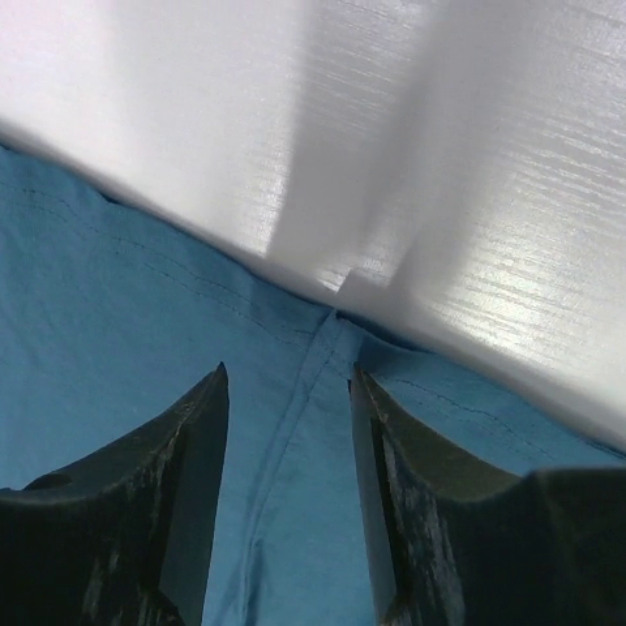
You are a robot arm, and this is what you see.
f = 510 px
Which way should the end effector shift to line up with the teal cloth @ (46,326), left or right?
left
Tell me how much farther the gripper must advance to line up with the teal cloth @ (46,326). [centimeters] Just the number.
4
